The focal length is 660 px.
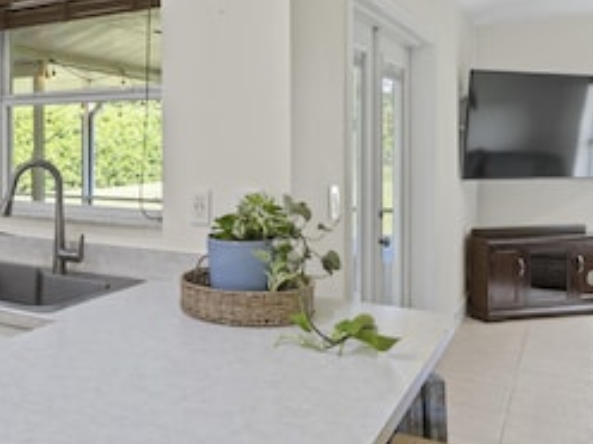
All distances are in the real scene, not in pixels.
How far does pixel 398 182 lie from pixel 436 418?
104 inches

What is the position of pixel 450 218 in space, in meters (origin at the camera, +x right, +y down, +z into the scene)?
(0.97, -0.06, 5.04)

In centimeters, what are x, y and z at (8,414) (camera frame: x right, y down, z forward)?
(-47, 32, 103)

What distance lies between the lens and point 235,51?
81.8 inches

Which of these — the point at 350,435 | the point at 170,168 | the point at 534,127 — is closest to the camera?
the point at 350,435

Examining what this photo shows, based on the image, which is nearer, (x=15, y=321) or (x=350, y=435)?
(x=350, y=435)

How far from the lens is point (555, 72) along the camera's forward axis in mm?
6354

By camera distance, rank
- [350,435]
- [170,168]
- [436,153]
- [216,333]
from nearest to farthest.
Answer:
[350,435] < [216,333] < [170,168] < [436,153]

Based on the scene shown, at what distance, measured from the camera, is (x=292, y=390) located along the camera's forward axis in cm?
128

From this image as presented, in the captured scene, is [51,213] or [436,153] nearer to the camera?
[51,213]

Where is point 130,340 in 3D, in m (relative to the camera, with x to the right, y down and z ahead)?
(-0.38, 0.27, 1.49)

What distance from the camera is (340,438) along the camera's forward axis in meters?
1.10

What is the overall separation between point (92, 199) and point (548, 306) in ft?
14.6

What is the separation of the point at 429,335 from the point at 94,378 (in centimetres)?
83

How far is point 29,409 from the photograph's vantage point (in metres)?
1.06

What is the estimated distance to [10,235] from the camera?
8.16 feet

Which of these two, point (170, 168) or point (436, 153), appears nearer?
point (170, 168)

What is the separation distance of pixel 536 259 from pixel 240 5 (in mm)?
4558

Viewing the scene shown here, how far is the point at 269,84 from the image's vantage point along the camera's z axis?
205 cm

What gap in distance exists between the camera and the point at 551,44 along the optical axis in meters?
6.41

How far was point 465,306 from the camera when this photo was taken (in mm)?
5826

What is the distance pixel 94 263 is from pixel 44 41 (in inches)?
38.2

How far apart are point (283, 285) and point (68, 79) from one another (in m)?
1.38
